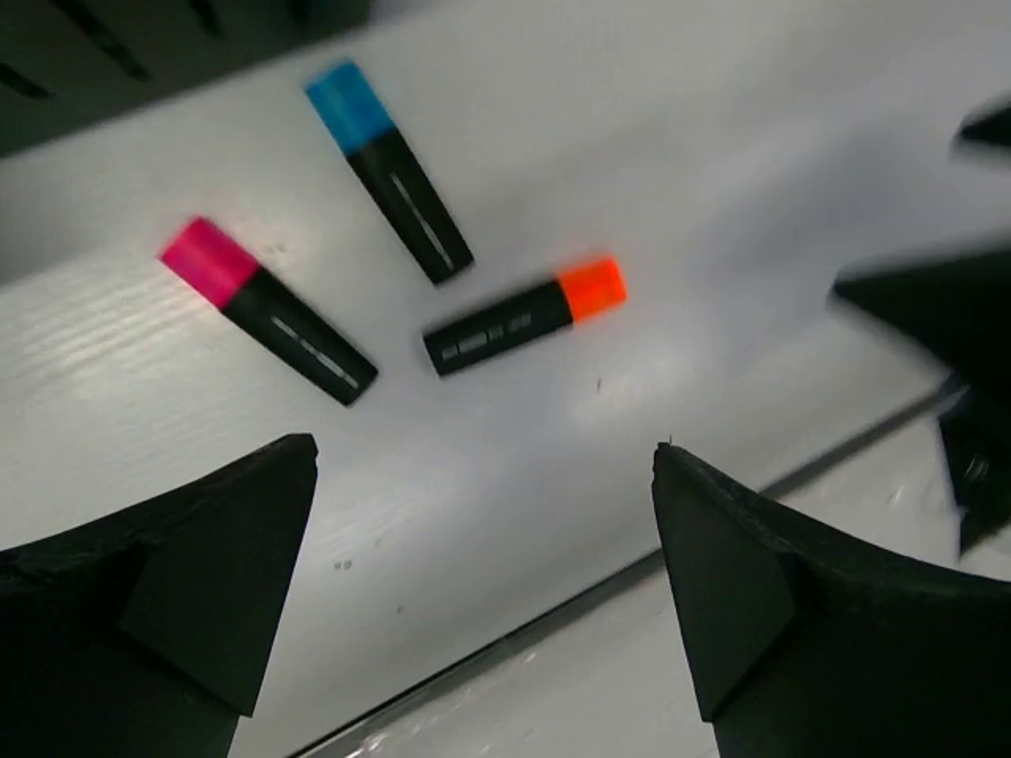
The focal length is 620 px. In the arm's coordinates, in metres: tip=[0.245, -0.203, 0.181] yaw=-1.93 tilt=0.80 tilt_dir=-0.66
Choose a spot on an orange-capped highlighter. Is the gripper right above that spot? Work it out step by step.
Orange-capped highlighter: pixel (585, 291)
Where the gripper would land: (396, 378)
Offset right in the image ≈ 0.092 m
Offset up in the image ≈ 0.043 m
Image right, in the arm's axes = (cos(yaw), sin(yaw)) = (cos(-1.93), sin(-1.93)) = (-0.352, -0.936)
Image up, in the arm's axes = (-sin(yaw), cos(yaw)) = (0.936, -0.352)
Move = offset right × image right + offset up × image up = 0.092 × (-0.352, -0.936) + 0.043 × (0.936, -0.352) = (0.008, -0.101) m
Goal = tip + move = (0.245, -0.203) + (0.008, -0.101) = (0.253, -0.304) m
Distance to move = √(0.008² + (-0.101)²) = 0.101 m
Lined up (within 0.02 m)? 0.101 ≥ 0.02, so no
